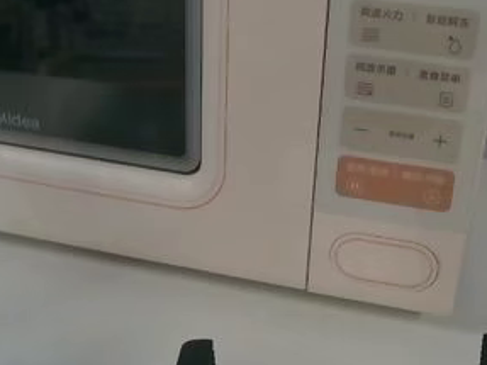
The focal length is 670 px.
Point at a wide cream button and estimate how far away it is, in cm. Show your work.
Pixel: (386, 260)
Opposite edges: (329, 252), (438, 270)
Apparent span = √((438 - 329)² + (270 - 252)²) = 110 px
True span ≈ 5.8 cm
Distance from the camera = focal length × true span / apparent span = 670 × 5.8 / 110 = 35.3 cm
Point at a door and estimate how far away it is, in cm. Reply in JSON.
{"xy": [268, 29], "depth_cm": 32.3}
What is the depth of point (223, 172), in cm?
35.8
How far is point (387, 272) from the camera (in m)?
0.359
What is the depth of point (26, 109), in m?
0.376
